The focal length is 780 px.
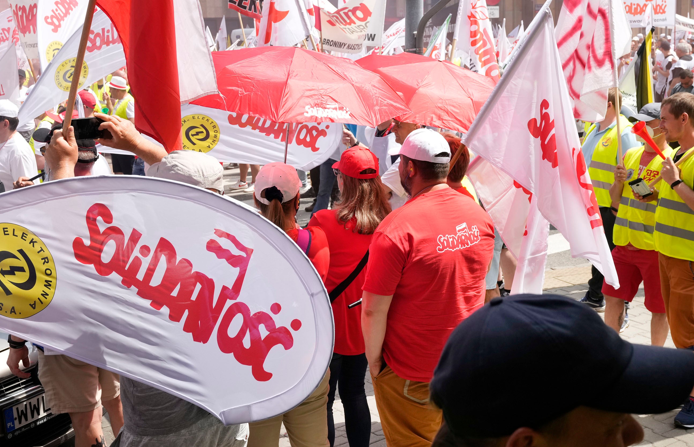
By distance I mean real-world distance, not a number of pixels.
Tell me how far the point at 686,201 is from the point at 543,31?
170cm

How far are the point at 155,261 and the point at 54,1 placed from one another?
6671 mm

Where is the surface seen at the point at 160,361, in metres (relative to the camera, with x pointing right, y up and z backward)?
(-0.55, -0.41, -2.35)

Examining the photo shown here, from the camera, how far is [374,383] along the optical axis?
3.65m

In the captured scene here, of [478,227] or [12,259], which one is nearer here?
[12,259]

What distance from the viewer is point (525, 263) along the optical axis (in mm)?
3515

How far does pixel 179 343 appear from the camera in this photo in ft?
7.68

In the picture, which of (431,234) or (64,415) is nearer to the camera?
(431,234)

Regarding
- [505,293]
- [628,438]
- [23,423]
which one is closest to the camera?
[628,438]

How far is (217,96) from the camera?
453cm

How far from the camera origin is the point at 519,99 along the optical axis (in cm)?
346

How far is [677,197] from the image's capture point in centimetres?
465

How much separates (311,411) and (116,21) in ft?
6.17

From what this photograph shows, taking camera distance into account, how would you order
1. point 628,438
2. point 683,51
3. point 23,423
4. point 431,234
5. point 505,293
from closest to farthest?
1. point 628,438
2. point 431,234
3. point 23,423
4. point 505,293
5. point 683,51

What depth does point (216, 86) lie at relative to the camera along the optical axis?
10.5 feet

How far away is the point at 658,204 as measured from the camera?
4.78m

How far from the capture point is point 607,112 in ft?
20.3

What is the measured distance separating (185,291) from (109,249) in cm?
26

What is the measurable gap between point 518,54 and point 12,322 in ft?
7.51

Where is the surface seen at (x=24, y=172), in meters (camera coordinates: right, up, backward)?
(-2.71, 0.43, -6.66)

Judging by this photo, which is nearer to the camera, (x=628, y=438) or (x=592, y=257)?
(x=628, y=438)

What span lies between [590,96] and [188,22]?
8.11 feet

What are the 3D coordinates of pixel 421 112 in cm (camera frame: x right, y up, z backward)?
(53, 78, -543)
